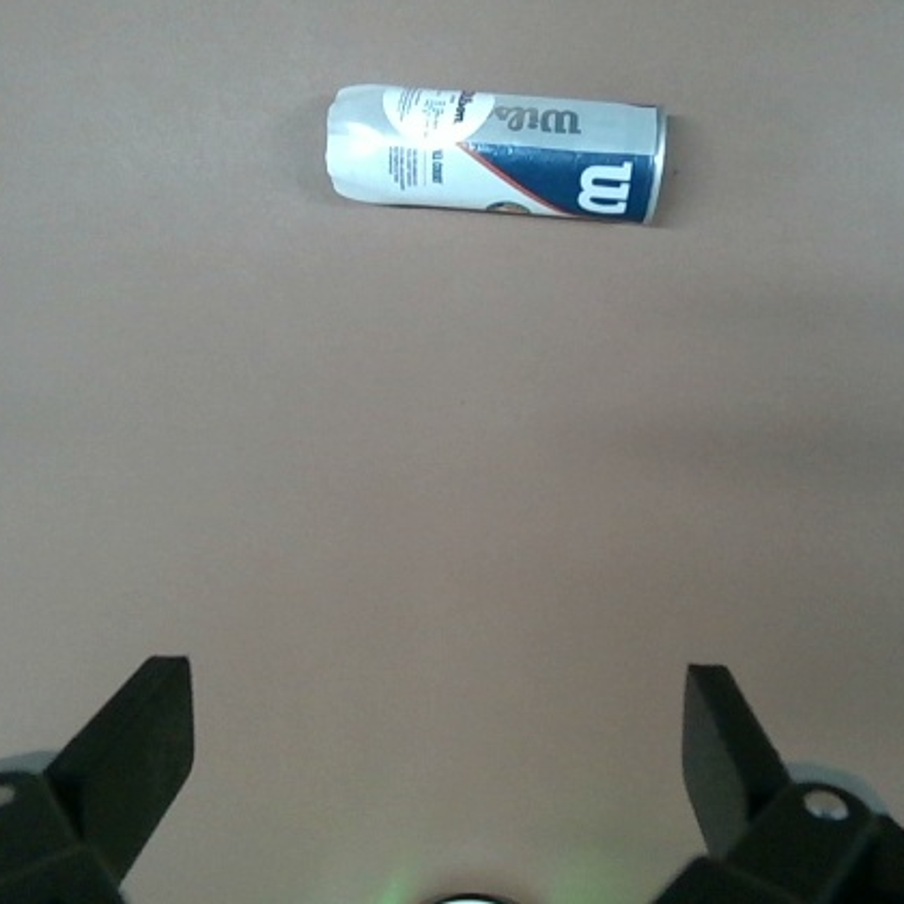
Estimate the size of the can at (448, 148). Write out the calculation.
Actual size ≈ 20.9 cm
Edge pixels: (328, 139), (661, 164)
Size in the image = √((661 - 328)² + (164 - 139)²) = 334 px
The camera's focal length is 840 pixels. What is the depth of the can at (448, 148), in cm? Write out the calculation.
Depth = focal length × actual size / size in the image = 840 × 20.9 / 334 = 52.6 cm
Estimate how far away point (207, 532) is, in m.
0.649
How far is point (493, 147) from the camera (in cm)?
51.6
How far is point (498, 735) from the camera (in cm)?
67.3
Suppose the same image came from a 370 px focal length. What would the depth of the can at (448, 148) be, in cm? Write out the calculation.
Depth = focal length × actual size / size in the image = 370 × 20.9 / 334 = 23.2 cm
